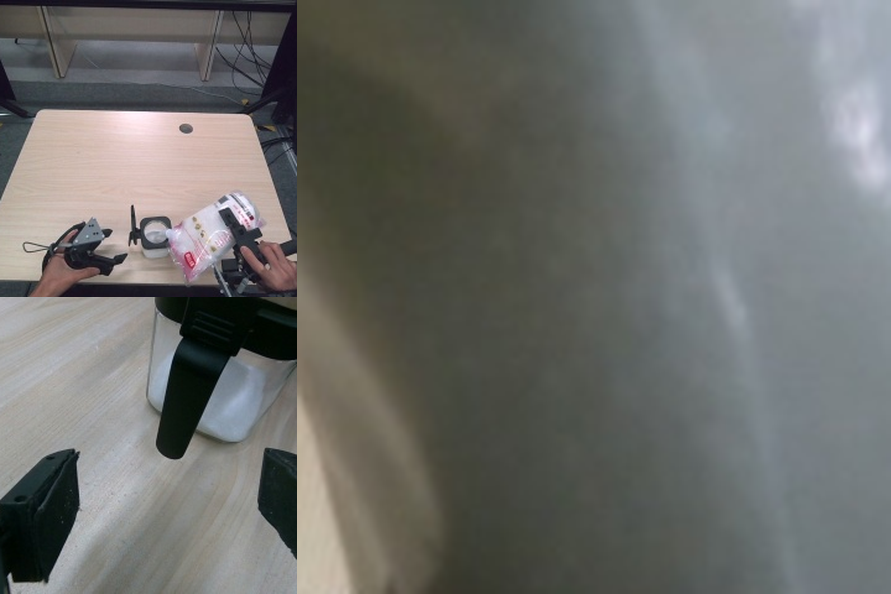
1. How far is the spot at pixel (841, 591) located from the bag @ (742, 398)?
13 mm
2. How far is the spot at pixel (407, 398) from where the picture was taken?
56 mm
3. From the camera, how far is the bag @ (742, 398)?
53 mm
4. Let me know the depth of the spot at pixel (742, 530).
54 mm
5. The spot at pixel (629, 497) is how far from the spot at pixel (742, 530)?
6 mm
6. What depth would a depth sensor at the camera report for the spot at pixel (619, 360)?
53 mm
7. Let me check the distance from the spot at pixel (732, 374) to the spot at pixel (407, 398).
17 mm
